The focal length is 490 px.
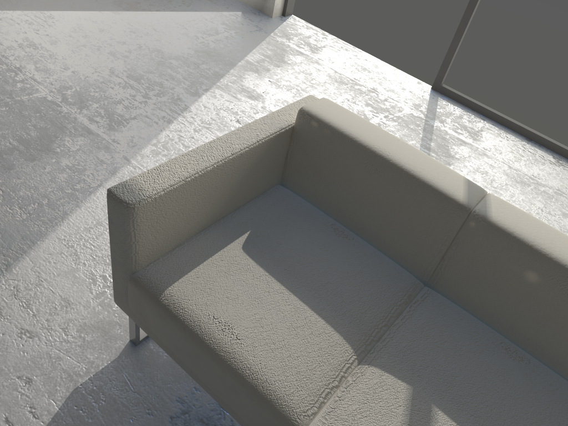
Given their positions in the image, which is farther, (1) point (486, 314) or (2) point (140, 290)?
(1) point (486, 314)

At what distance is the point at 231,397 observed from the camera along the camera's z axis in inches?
45.2

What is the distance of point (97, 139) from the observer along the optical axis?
2194mm

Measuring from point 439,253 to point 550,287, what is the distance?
282mm

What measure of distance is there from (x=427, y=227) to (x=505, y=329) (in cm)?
34

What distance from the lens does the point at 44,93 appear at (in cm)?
237

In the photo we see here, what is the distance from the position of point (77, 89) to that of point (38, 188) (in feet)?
2.46

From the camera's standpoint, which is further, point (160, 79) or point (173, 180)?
point (160, 79)

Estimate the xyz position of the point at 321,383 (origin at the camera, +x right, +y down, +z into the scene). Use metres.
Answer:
(0.09, 0.39, 1.12)

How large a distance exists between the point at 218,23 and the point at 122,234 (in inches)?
99.9

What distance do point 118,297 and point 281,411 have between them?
0.58 metres

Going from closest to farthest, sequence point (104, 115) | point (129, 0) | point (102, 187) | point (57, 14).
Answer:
point (102, 187), point (104, 115), point (57, 14), point (129, 0)

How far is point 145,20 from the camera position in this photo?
3153 mm

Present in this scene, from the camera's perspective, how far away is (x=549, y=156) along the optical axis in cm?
287

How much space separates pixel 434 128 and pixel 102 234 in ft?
6.35

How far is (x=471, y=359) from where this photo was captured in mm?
1241

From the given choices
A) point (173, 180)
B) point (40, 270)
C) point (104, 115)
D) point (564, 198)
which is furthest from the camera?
point (564, 198)

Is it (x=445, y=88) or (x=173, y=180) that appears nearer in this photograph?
(x=173, y=180)

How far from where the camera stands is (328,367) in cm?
115

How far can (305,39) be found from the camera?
3.42 m

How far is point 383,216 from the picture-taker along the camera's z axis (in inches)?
55.4

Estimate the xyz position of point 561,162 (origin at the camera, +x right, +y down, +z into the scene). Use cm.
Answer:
(160, -29, 284)

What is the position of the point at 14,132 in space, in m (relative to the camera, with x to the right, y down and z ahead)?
(-1.16, -0.35, 2.12)
